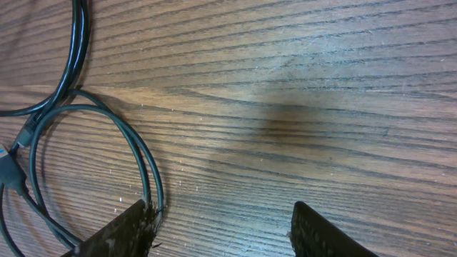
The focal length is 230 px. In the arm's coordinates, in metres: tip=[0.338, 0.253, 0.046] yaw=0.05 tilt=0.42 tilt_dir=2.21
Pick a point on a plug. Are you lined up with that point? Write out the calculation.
Plug: at (13, 177)
Going straight down, the gripper lands at: (247, 175)
Error right in the image ≈ -0.203 m
Error up in the image ≈ -0.016 m
Image right, in the arm's axes = (cos(yaw), sin(yaw)) = (cos(0.05), sin(0.05)) = (0.999, 0.050)
Image up, in the arm's axes = (-sin(yaw), cos(yaw)) = (-0.050, 0.999)
Move = error right × image right + error up × image up = -0.203 × (0.999, 0.050) + (-0.016) × (-0.050, 0.999) = (-0.202, -0.026) m
New position = tip + move = (0.338, 0.253) + (-0.202, -0.026) = (0.136, 0.227) m
Distance to move = √((-0.202)² + (-0.026)²) = 0.204 m
Lined up (within 0.02 m)? 0.204 ≥ 0.02, so no
